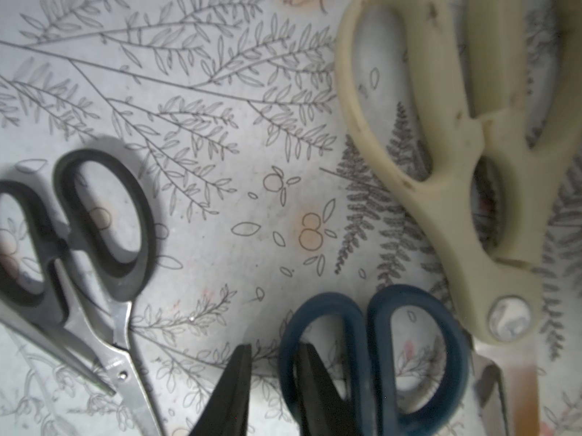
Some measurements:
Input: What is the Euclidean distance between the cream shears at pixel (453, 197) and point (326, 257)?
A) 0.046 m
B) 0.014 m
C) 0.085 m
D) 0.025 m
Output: A
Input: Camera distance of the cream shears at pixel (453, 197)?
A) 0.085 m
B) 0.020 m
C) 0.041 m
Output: A
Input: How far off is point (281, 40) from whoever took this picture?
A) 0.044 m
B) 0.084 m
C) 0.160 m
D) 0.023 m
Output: B
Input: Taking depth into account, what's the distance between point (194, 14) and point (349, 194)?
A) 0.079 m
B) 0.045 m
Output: A
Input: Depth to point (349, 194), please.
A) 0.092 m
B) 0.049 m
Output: A
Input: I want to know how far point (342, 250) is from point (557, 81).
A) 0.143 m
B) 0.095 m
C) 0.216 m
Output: B
